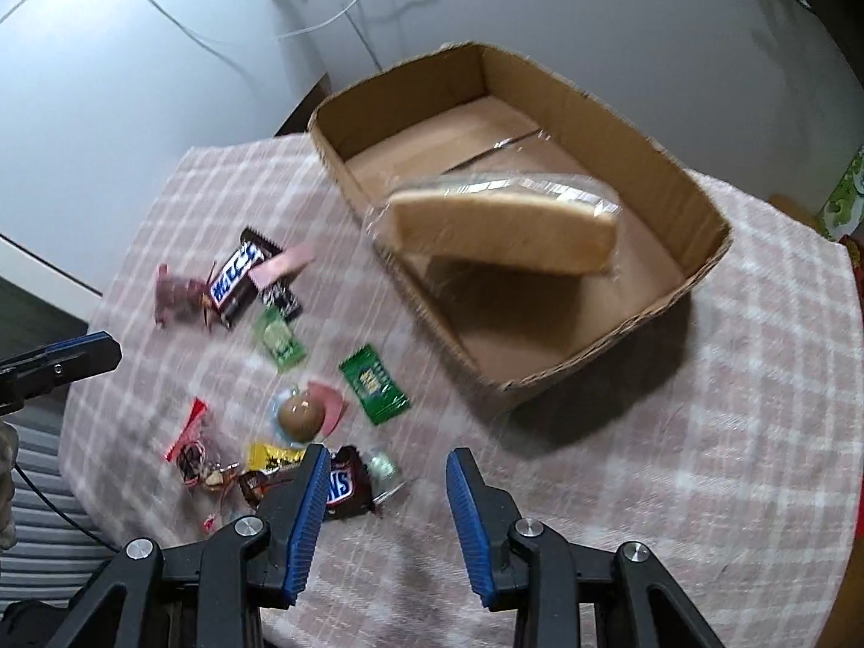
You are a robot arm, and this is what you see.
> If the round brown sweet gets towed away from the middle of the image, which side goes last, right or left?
right
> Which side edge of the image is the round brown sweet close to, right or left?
left
